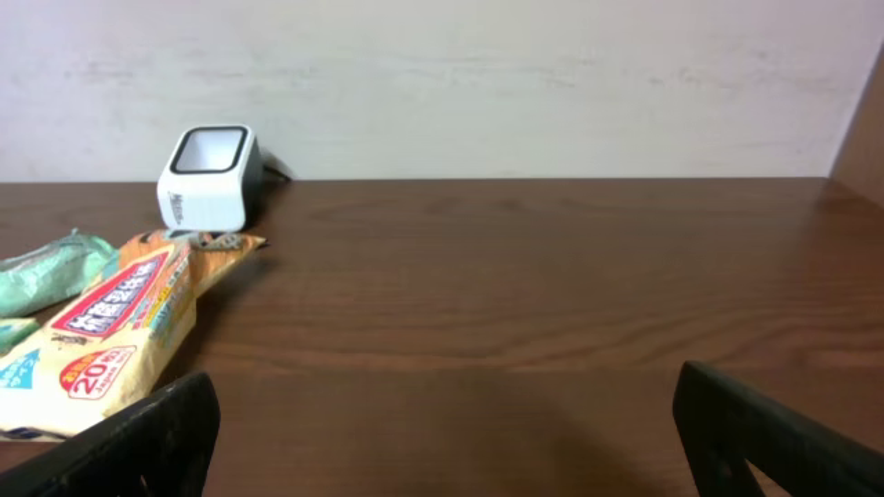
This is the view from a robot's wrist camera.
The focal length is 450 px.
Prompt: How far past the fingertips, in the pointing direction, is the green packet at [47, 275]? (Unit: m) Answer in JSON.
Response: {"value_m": 0.253}

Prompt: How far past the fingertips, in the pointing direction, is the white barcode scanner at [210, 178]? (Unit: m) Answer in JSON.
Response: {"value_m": 0.374}

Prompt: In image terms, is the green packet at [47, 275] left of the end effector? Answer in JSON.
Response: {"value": true}

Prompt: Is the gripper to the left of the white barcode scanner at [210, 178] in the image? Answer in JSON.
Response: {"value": false}

